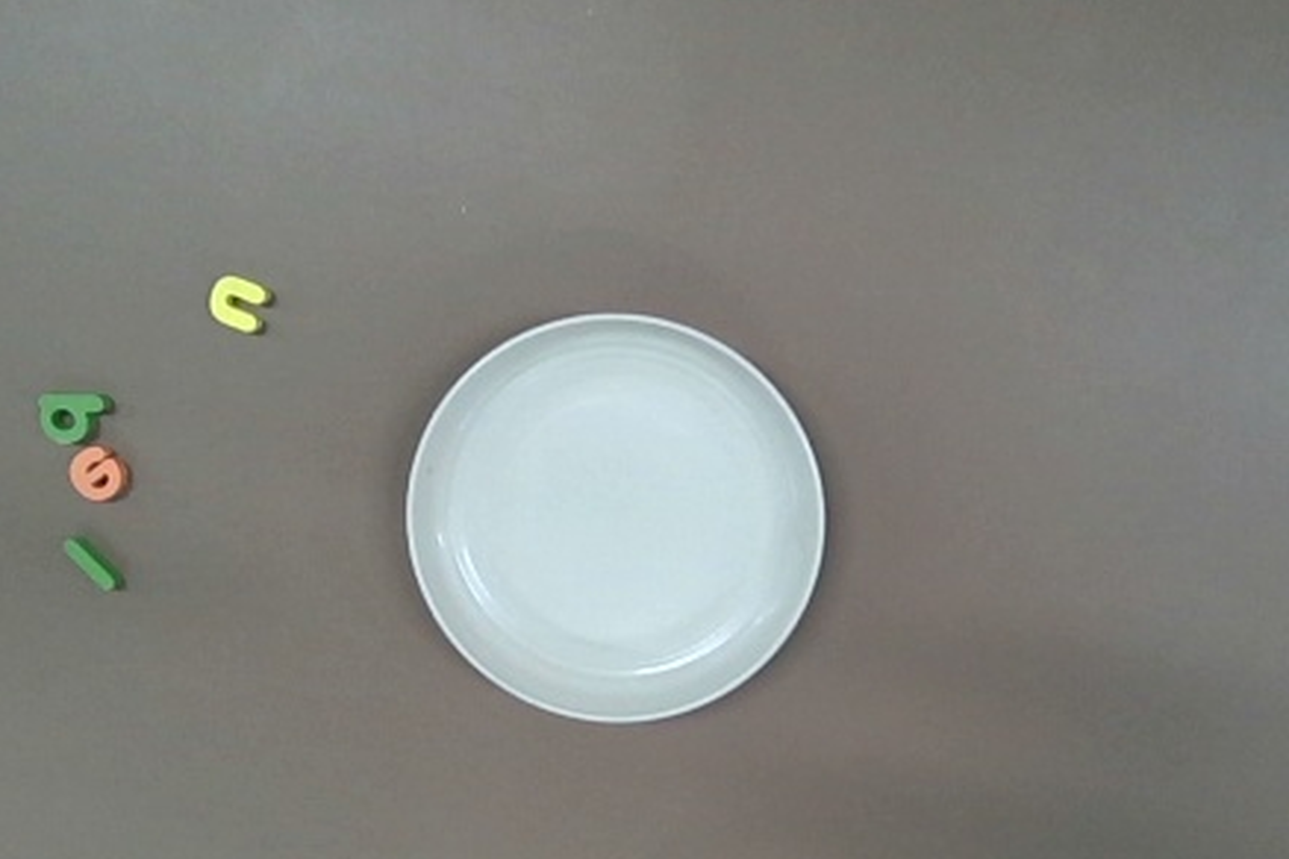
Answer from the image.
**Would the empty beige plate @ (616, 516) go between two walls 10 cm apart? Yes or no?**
No.

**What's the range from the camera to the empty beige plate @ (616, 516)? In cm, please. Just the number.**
56.1

